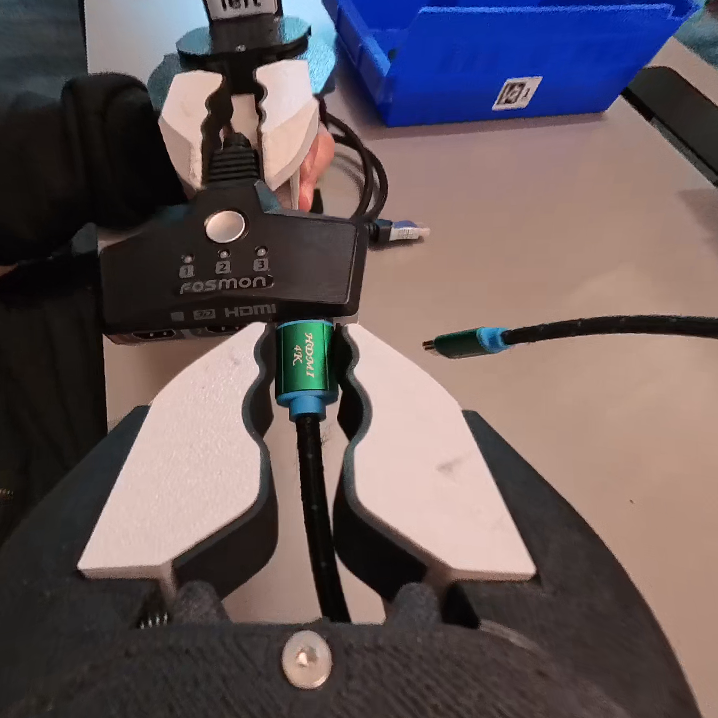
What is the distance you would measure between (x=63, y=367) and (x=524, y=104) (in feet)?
1.648

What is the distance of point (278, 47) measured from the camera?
218mm

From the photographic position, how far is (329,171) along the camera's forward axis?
0.386 meters

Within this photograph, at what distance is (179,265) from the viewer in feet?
0.454

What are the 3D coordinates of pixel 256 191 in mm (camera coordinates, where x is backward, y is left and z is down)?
(-154, 39, -61)

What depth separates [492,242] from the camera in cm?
37.9

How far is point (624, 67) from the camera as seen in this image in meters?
0.464

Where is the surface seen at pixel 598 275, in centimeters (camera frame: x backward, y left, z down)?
(-38.2, -19.1, -6.8)

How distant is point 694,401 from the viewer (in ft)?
1.094

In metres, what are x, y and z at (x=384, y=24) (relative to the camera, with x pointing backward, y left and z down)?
(-0.523, -0.025, -0.399)

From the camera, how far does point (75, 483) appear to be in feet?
0.230

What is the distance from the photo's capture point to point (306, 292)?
0.136 m

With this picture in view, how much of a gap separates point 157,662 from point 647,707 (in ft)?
0.186

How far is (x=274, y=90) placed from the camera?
0.194 metres

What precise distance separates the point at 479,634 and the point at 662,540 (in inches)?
11.09

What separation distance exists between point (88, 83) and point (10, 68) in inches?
75.58

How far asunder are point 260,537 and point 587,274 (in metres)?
0.381

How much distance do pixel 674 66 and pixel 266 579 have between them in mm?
768
